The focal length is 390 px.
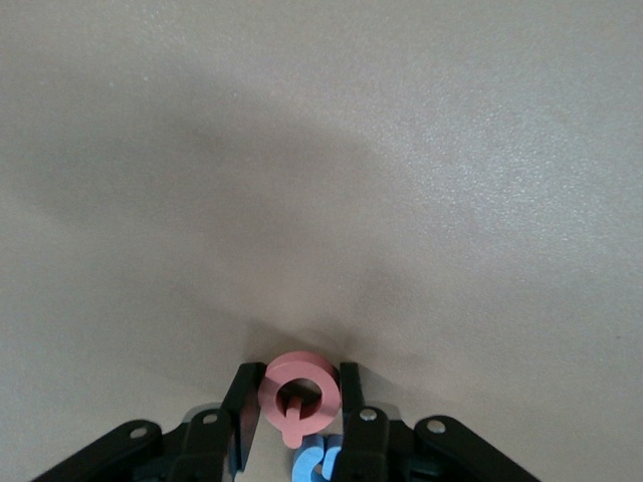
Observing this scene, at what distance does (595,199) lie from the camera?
0.139 metres

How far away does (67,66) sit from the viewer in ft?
0.440

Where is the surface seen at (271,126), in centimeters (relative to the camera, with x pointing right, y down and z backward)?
(-1.8, -4.1, -13.7)

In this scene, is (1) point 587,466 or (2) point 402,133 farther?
(1) point 587,466

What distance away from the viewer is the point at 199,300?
0.497ft

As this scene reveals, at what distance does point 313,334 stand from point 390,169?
7.0 centimetres

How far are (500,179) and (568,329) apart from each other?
0.066 metres

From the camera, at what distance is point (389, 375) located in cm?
15.6

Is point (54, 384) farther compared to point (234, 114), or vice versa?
point (54, 384)

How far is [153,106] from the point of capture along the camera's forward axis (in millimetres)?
136

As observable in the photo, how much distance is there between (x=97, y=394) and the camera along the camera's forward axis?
16.2 cm

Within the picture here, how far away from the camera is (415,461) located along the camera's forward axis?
0.338 ft

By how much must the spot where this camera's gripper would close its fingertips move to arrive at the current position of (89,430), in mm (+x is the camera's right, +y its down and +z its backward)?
(-90, 21, -2)

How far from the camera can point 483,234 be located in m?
0.143

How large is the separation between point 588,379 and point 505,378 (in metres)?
0.033

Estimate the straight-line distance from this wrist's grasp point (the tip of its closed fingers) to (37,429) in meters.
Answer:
0.114

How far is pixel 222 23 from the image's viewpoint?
13.0cm

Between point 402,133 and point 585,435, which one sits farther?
point 585,435

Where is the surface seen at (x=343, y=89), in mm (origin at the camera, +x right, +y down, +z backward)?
(7, -53, -133)

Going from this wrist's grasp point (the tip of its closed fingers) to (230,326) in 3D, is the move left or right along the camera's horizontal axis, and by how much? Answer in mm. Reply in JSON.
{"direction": "left", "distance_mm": 26}

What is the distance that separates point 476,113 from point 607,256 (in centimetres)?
7.3

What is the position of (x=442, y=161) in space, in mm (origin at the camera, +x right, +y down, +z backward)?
(42, -29, -138)

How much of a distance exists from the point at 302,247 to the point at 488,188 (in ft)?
0.232

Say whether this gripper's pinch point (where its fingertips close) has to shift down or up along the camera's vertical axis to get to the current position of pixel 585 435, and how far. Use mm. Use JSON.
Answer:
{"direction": "down", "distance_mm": 20}

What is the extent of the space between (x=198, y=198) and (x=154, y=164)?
0.065 feet
